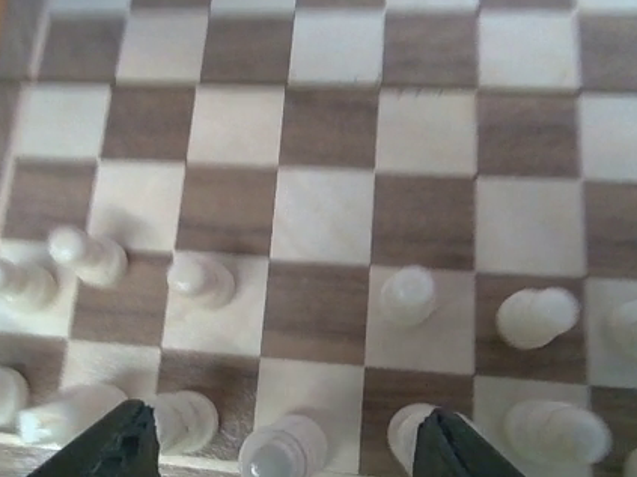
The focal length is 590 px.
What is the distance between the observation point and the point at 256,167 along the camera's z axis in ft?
0.618

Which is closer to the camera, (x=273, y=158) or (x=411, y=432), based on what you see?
(x=411, y=432)

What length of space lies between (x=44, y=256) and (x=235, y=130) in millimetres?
75

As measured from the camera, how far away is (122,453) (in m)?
0.075

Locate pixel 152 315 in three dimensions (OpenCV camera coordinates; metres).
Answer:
(-0.051, 0.024, 0.180)

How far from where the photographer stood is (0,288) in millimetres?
161

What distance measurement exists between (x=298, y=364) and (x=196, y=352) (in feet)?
0.102

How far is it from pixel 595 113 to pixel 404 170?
0.061 meters

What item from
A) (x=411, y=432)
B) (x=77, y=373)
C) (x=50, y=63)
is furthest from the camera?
(x=50, y=63)

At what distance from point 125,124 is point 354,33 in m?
0.083

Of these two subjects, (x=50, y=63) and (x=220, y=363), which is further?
(x=50, y=63)

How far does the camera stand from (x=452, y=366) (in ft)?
0.556

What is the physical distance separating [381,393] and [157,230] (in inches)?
3.35

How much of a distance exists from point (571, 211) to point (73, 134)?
16.2cm

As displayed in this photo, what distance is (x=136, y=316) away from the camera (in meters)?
0.180

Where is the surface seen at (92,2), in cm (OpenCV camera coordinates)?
(-8.3, -8.7, 21.0)

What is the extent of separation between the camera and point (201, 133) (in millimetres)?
193

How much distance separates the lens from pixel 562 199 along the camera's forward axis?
178 mm

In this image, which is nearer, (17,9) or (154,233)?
(154,233)

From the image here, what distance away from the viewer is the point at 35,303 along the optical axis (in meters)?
0.178

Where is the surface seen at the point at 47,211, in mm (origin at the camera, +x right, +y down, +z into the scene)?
(-90, -9, 191)

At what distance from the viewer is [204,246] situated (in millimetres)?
184

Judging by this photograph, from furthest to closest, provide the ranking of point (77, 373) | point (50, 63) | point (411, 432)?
point (50, 63)
point (77, 373)
point (411, 432)
